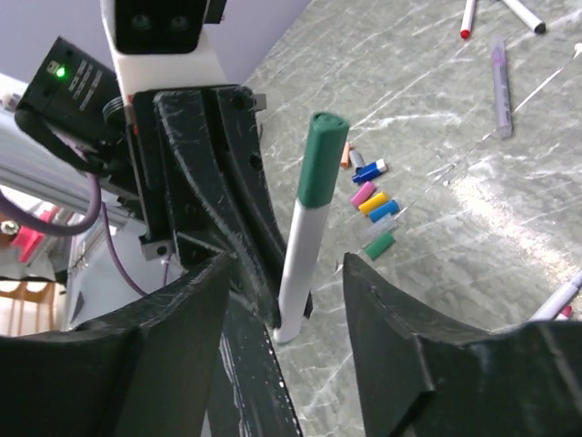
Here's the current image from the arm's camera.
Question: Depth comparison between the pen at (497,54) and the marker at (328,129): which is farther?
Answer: The pen

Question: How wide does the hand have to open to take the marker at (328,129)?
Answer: About 1.2 centimeters

